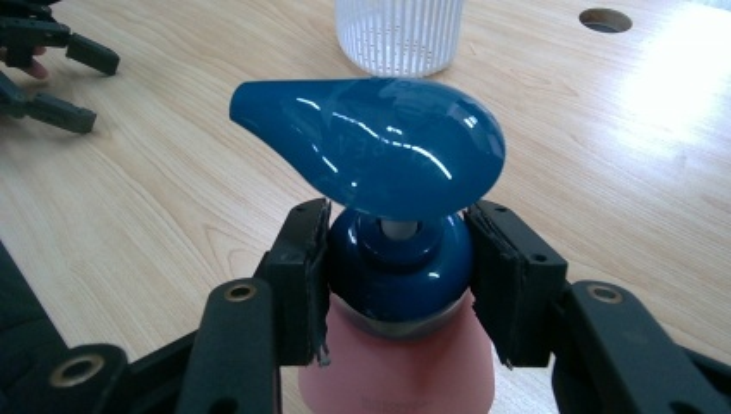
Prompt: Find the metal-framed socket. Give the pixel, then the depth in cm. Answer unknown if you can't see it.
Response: unknown

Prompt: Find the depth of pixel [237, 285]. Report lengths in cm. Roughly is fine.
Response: The z-distance from the camera to pixel [237, 285] is 7 cm.

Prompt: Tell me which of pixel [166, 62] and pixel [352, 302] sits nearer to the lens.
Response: From the camera's viewpoint, the closer of pixel [166, 62] and pixel [352, 302] is pixel [352, 302].

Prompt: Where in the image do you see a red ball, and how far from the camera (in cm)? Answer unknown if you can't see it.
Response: unknown

